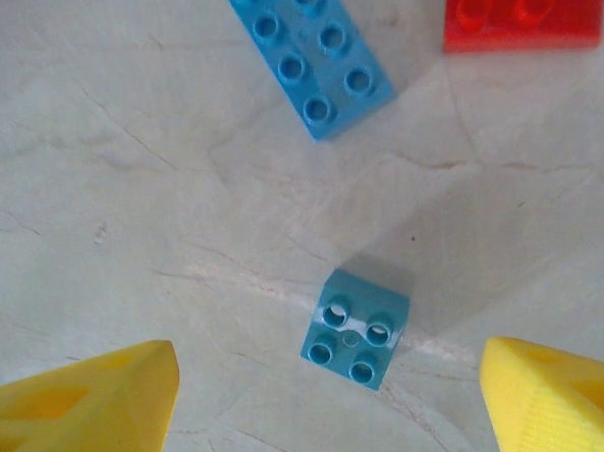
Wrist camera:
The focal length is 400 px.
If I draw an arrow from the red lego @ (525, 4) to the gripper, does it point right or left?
left
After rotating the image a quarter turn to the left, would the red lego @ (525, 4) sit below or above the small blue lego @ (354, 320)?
above
